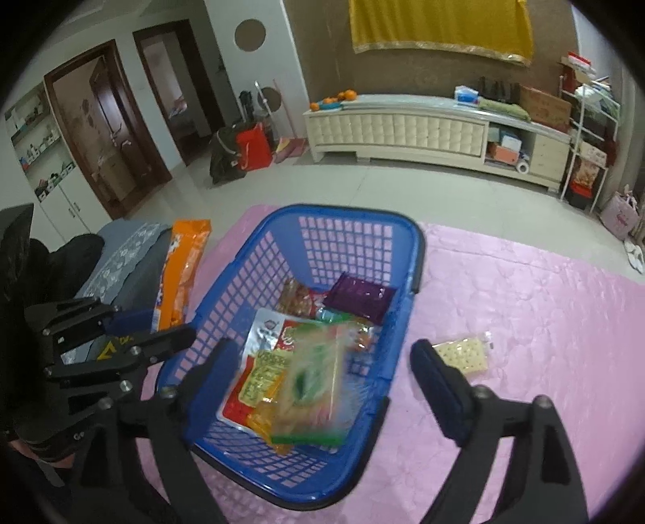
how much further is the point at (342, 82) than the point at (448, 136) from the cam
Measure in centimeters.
24.8 centimeters
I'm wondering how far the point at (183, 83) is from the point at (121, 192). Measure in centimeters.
176.8 centimeters
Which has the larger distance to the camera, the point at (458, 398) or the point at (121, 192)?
the point at (121, 192)
